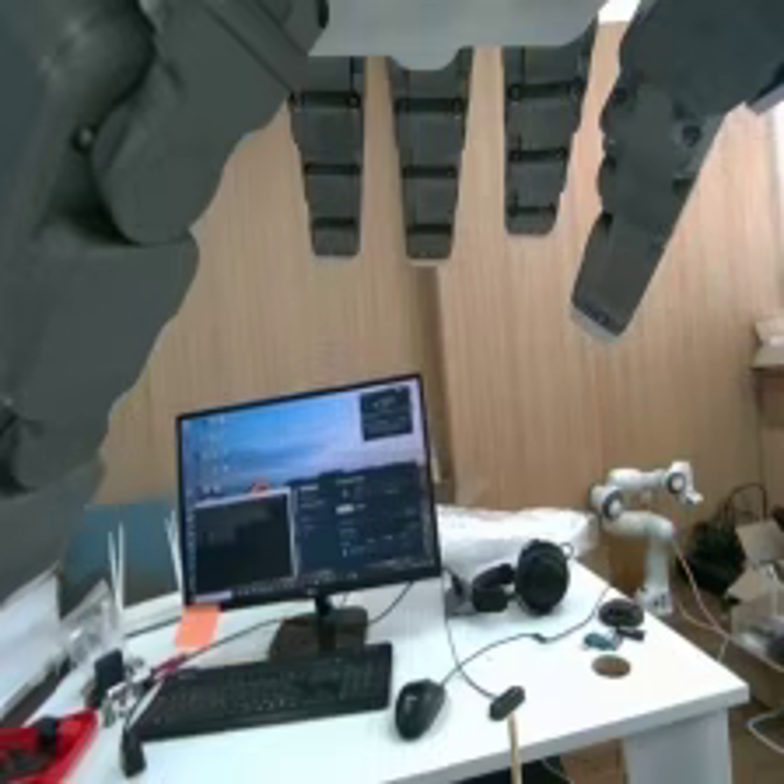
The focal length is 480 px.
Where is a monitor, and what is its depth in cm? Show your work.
Position in the image: (330, 491)
Opposite edges: (179, 510), (429, 478)
Size in pixels = √((429 - 179)² + (510 - 478)²) = 252 px
Physical size ≈ 53.5 cm
Distance from the camera = focal length · physical size / size in pixels = 480 · 53.5 / 252 = 101.9 cm
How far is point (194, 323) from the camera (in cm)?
267.4
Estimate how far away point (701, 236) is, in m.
2.860
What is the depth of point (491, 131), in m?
2.630
